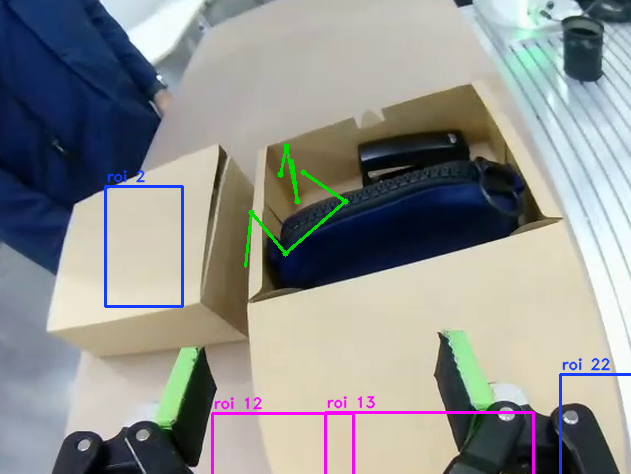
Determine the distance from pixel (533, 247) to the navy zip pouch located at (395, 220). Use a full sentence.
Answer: As the crow flies, pixel (533, 247) to the navy zip pouch located at (395, 220) is 4.0 inches.
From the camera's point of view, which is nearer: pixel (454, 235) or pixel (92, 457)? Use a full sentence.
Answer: In the depth comparison of pixel (454, 235) and pixel (92, 457), the closer one is pixel (92, 457).
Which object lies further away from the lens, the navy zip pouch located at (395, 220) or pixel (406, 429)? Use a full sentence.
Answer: From the camera's viewpoint, the farther of the navy zip pouch located at (395, 220) and pixel (406, 429) is the navy zip pouch located at (395, 220).
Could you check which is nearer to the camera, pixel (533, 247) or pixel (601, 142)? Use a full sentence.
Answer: For pixel (533, 247) versus pixel (601, 142), closer to the camera is pixel (533, 247).
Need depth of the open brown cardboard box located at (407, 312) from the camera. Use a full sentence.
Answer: The open brown cardboard box located at (407, 312) has a depth from the camera of 10.3 inches.
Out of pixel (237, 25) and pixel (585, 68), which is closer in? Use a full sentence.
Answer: In this photo, of pixel (237, 25) and pixel (585, 68), the one closer to the camera is pixel (585, 68).
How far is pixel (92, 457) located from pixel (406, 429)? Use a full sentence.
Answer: The straight-line distance between pixel (92, 457) and pixel (406, 429) is 7.9 inches.
